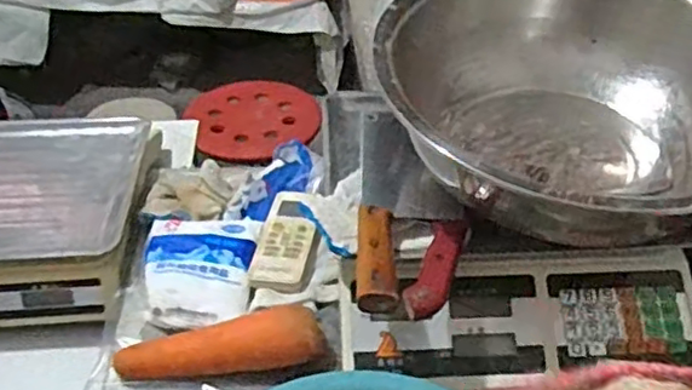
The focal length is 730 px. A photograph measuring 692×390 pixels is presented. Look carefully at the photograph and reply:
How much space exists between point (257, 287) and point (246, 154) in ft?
2.790

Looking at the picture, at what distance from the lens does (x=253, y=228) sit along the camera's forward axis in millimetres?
777

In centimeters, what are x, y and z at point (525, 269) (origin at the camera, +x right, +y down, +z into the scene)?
(16.2, 6.7, 66.0)

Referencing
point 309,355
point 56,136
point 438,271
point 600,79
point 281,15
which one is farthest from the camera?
point 281,15

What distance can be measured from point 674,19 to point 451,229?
0.272 metres

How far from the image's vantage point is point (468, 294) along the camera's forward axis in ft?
2.137

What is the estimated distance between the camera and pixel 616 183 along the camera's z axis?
69.0 centimetres

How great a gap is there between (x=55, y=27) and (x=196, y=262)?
1.614 meters

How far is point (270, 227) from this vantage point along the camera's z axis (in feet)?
2.527

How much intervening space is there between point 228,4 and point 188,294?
5.236ft

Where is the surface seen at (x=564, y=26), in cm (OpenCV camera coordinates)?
(20.3, -15.7, 68.1)

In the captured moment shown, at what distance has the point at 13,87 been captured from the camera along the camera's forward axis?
2.142 metres

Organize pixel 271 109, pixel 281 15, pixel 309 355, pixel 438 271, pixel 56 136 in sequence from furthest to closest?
1. pixel 281 15
2. pixel 271 109
3. pixel 56 136
4. pixel 309 355
5. pixel 438 271

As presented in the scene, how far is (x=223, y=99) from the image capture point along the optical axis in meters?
1.626

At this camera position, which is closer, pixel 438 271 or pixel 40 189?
pixel 438 271

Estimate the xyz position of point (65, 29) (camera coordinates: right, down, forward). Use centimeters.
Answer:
(-80.7, -47.6, 211.1)

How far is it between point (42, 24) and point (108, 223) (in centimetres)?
155.1

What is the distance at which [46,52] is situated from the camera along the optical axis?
6.959 feet

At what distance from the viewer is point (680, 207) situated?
0.510 meters

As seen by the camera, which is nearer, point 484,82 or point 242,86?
point 484,82

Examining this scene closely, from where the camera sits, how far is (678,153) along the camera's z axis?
70.0 cm

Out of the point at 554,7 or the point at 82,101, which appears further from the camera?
the point at 82,101

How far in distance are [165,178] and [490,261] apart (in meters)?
0.384
